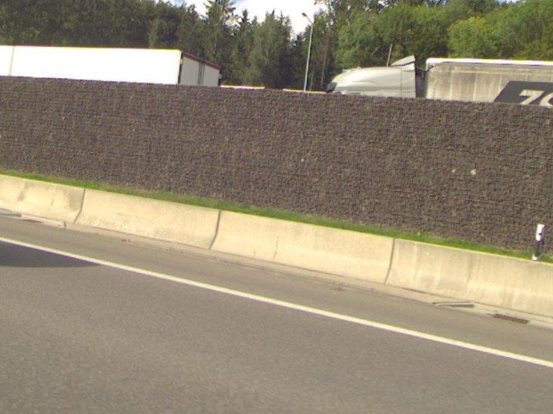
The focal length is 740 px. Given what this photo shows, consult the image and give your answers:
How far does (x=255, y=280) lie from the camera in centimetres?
1140

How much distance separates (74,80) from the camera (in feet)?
83.9

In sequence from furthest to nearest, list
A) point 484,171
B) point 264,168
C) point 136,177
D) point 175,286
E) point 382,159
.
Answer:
1. point 136,177
2. point 264,168
3. point 382,159
4. point 484,171
5. point 175,286

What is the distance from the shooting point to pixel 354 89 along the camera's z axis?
2070cm

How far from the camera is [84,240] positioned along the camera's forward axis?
13.6m

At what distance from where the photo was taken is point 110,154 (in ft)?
67.1

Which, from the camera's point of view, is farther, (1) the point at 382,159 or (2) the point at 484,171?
(1) the point at 382,159

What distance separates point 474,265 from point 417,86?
28.6ft

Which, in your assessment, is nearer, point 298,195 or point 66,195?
point 66,195

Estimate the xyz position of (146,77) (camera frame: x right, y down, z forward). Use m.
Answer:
(-4.36, -4.14, 24.19)

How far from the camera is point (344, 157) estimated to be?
1731 centimetres

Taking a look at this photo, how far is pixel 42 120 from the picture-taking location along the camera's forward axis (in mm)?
21646

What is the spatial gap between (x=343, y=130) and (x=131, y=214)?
532 cm

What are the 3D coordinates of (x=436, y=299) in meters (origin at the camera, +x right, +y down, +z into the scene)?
(2.48, 1.39, 11.88)

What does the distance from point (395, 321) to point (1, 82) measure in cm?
1730

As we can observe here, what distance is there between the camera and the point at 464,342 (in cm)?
871

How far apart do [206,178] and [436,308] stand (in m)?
9.06

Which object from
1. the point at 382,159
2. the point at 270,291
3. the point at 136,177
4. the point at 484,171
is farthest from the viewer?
the point at 136,177

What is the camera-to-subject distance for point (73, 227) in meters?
15.2

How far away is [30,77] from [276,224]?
16441 millimetres

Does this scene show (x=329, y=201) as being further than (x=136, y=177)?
No

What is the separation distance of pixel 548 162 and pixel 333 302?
7089 millimetres

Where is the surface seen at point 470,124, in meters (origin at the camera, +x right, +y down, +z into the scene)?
(4.10, -1.70, 16.00)
